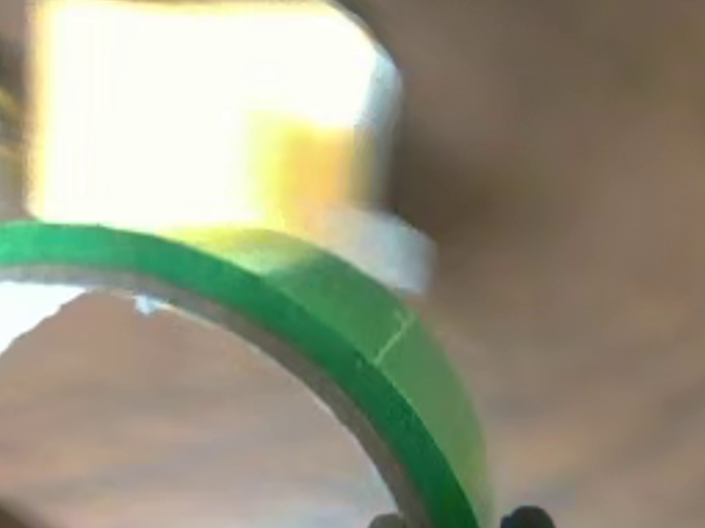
### Is the surface at (631,114) less than 10 centimetres away from where the picture was taken? Answer yes or no.
No

### The surface at (98,504) is how far from the camera? Answer in cm.
About 27.3 centimetres

### Distance between the surface at (465,100) and the surface at (78,76) please
Answer in cm.
About 11.0 centimetres

### How far into the scene is the surface at (142,515), counting from the camera? Answer in cm.
About 27.0 centimetres

### What's the depth of the surface at (78,76) in this frame? Answer in cm.
About 26.4 centimetres

### Where along the depth axis is the surface at (51,142), counting from the camera? Answer in cm.
About 27.2 centimetres

